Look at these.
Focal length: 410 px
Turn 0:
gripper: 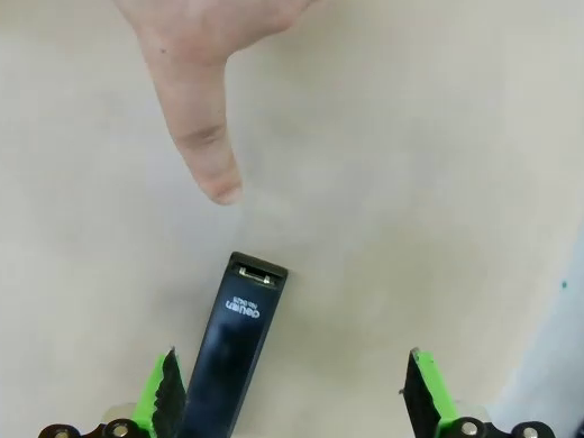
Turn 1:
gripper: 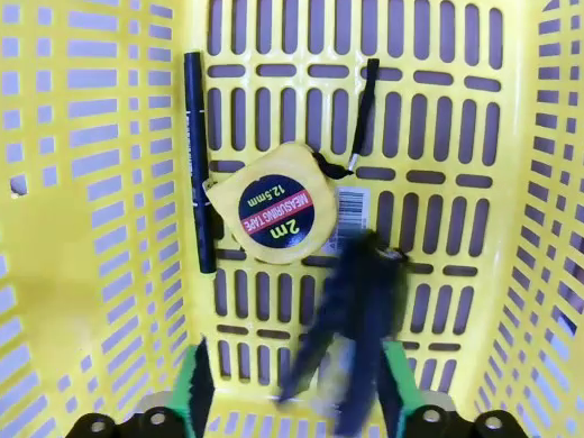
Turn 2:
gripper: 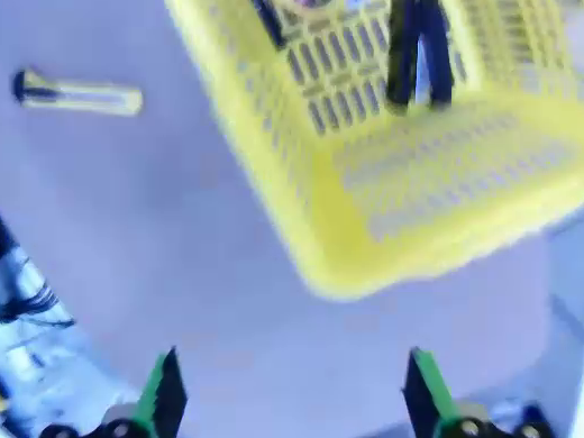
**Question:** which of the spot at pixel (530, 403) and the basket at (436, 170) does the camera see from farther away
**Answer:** The spot at pixel (530, 403).

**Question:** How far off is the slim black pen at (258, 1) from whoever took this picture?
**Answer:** The slim black pen at (258, 1) sits about 319 mm away.

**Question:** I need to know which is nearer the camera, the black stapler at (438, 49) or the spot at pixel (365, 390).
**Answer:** The black stapler at (438, 49) is the nearer one.

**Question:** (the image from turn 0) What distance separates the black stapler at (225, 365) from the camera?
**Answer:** About 185 mm.

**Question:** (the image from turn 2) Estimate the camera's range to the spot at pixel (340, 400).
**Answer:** I'd estimate 544 mm.

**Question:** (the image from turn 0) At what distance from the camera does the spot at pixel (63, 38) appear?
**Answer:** Depth: 207 mm.

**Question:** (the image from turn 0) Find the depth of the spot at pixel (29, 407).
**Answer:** Roughly 247 mm.

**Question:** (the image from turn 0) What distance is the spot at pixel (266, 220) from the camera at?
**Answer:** I'd estimate 218 mm.

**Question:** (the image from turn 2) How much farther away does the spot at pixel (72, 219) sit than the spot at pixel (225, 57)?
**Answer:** by 217 mm

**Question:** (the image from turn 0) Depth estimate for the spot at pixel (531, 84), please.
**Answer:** Looks like 201 mm.

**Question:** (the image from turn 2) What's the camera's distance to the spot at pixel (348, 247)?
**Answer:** The camera is 248 mm from the spot at pixel (348, 247).

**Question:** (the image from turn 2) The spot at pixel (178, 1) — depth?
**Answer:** Depth: 166 mm.

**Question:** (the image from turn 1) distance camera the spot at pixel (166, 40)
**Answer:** It's about 192 mm away.

